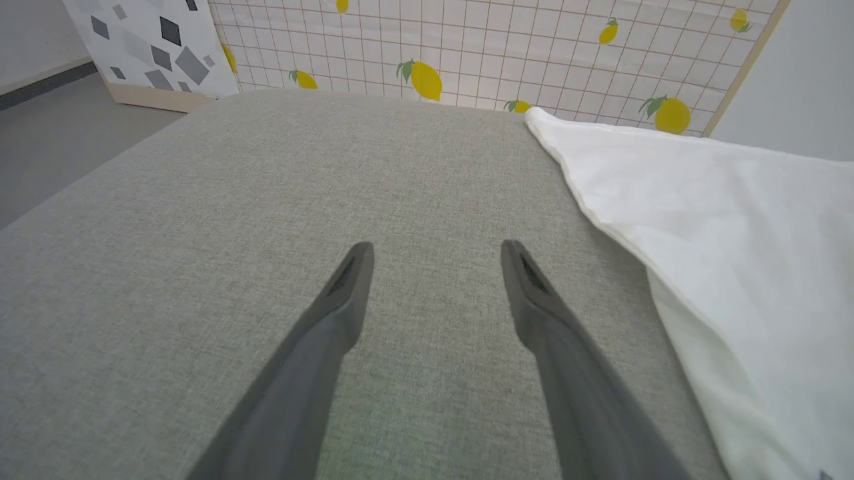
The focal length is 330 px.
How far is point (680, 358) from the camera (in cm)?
14.0
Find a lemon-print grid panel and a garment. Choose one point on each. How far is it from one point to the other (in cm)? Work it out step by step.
Lemon-print grid panel: at (468, 46), depth ≈ 75.3 cm
Garment: at (734, 233), depth ≈ 19.7 cm
Difference across the image ≈ 43.7 cm
Depth difference = 75.3 − 19.7 = 55.6 cm
Straight-line distance = √(difference across the image² + depth difference²) = √(43.7² + 55.6²) = 70.7 cm
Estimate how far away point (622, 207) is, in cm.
21.1
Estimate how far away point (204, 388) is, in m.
0.13
